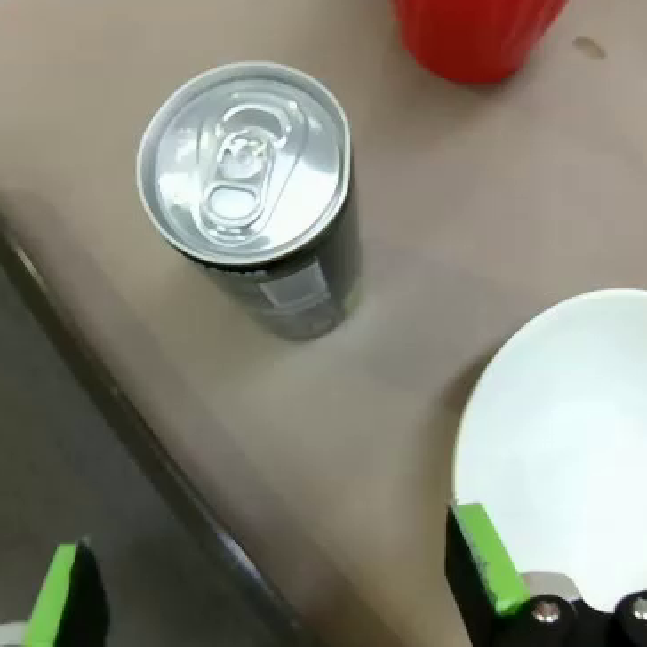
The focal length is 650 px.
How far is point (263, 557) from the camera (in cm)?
23.1
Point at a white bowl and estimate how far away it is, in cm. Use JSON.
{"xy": [610, 445], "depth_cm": 20.1}
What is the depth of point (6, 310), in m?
0.269
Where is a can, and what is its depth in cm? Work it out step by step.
Pixel: (242, 175)
Edge pixels: (146, 210), (352, 194)
Size in pixels = √((352 - 146)² + (210 - 194)²) = 207 px
Real size ≈ 4.7 cm
Distance = focal length · real size / size in pixels = 650 · 4.7 / 207 = 14.8 cm
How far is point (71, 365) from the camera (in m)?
0.256
